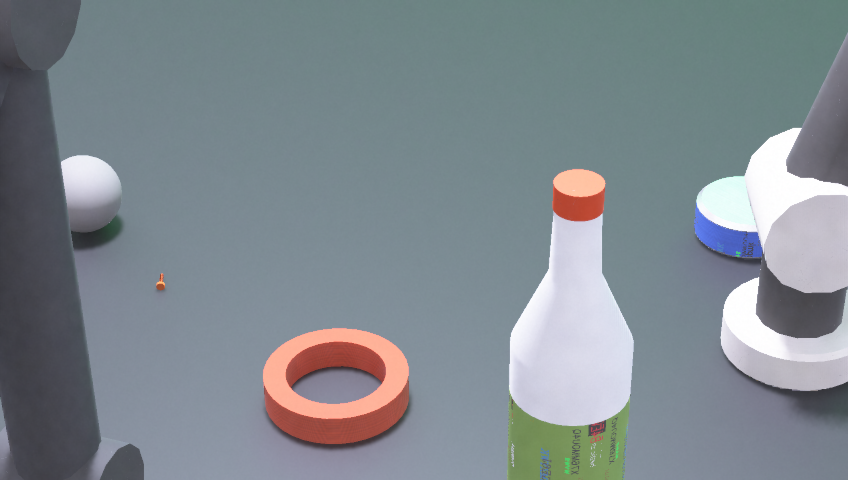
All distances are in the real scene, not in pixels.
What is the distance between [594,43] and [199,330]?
1.989 feet

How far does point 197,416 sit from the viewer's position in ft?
4.30

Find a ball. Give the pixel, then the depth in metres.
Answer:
(90, 192), 1.478 metres

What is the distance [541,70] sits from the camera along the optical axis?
1757 mm

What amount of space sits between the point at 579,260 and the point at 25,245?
31.8 centimetres

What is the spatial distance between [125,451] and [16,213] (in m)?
0.19

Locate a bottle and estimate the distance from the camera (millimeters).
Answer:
[571,353], 1041 millimeters

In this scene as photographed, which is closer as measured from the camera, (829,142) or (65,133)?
(829,142)

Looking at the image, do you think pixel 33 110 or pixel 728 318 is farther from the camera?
pixel 728 318

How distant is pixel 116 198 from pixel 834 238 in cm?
61.0

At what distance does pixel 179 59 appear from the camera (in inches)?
70.25

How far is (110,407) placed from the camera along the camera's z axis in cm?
132.0

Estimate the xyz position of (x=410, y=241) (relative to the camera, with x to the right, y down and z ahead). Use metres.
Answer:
(-0.012, 0.001, 1.503)

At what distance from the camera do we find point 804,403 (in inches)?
51.79

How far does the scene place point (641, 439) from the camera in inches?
50.50

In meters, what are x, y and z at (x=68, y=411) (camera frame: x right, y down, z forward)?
(-0.204, 0.099, 1.002)

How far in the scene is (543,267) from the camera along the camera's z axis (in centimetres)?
146.8

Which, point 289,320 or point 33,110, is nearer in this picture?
point 33,110

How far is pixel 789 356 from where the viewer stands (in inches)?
51.57
